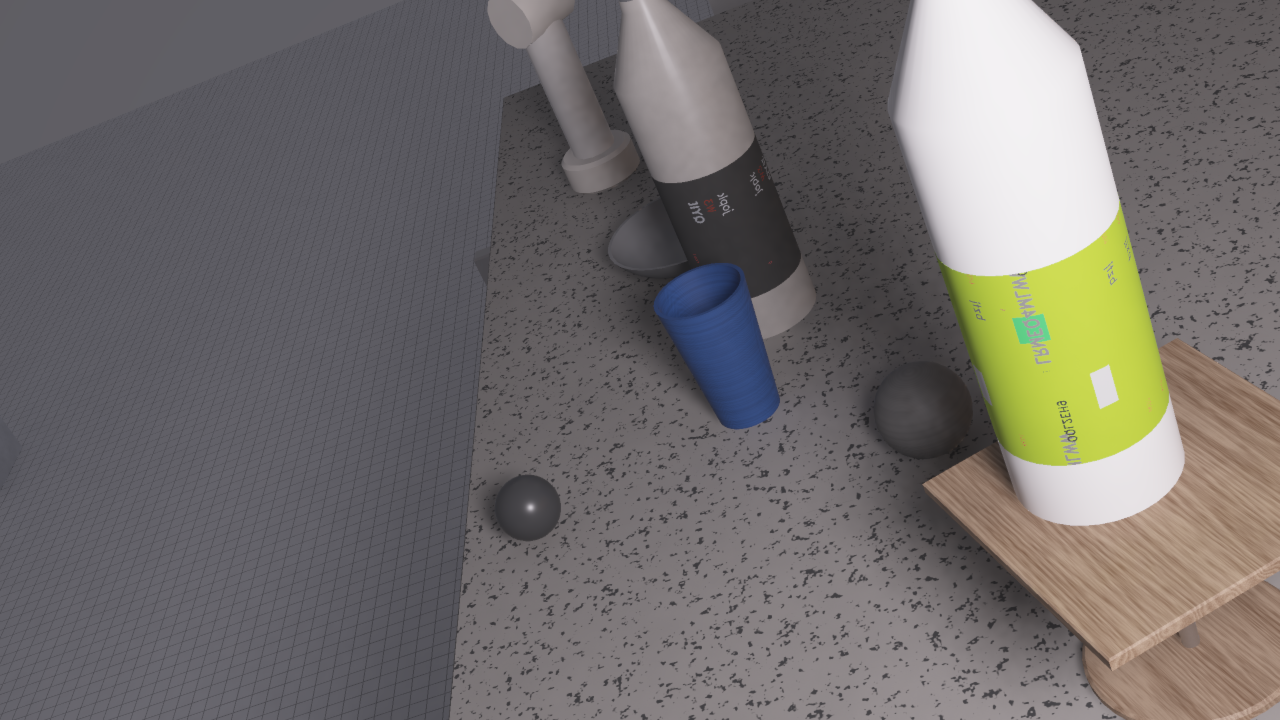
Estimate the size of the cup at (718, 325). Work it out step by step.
Actual size ≈ 12.6 cm
Edge pixels: (687, 271), (771, 415)
Size in pixels = √((771 - 687)² + (415 - 271)²) = 167 px
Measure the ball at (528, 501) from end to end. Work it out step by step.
Actual size ≈ 4.8 cm
Edge pixels: (528, 474), (528, 540)
Size in pixels = 540 - 474 = 66 px
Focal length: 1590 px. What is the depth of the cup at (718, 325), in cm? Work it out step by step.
Distance = focal length · actual size / size in pixels = 1590 · 12.6 / 167 = 120.0 cm
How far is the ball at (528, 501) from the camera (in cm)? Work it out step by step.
Distance = focal length · actual size / size in pixels = 1590 · 4.8 / 66 = 115.6 cm
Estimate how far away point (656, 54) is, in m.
1.179
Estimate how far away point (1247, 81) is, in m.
1.339
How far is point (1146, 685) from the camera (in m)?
0.855
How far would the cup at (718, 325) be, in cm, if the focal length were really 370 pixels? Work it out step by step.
Distance = focal length · actual size / size in pixels = 370 · 12.6 / 167 = 27.9 cm
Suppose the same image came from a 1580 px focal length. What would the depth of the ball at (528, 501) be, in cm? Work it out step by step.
Distance = focal length · actual size / size in pixels = 1580 · 4.8 / 66 = 114.9 cm
